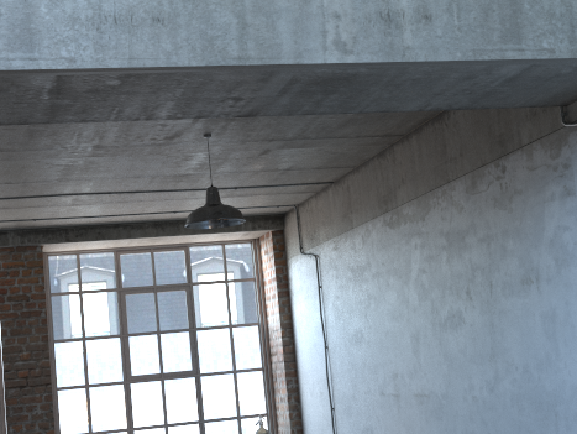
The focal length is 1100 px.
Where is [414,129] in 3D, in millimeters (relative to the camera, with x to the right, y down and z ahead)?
(1119, -779, 9733)

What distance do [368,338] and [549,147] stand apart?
4.23m

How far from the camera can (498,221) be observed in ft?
27.1

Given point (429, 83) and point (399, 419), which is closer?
point (429, 83)

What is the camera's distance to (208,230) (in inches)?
544

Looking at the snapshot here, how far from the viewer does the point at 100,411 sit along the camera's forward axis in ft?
45.8

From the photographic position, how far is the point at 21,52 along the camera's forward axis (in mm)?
5239

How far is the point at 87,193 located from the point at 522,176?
5057 millimetres

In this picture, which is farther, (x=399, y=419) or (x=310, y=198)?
(x=310, y=198)

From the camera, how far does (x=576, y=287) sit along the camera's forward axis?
23.7 ft

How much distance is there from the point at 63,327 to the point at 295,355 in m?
3.00

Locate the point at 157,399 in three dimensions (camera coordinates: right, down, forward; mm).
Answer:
(-1696, 2369, 14181)

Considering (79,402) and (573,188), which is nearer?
(573,188)

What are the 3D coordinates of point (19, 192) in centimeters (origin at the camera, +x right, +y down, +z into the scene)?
(-266, -24, 1083)

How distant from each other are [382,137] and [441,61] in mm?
4151

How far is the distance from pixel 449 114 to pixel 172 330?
6.48 m

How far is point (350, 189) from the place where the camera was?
11.5 metres

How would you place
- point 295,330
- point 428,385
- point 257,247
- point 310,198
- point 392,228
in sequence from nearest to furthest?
point 428,385 → point 392,228 → point 310,198 → point 295,330 → point 257,247

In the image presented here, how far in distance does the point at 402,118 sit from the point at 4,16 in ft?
15.2

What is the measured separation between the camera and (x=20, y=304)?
13.2 metres

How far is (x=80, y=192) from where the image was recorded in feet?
36.6

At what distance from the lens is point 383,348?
10.8 meters

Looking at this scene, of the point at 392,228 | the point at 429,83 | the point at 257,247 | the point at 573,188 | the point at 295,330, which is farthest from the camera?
the point at 257,247
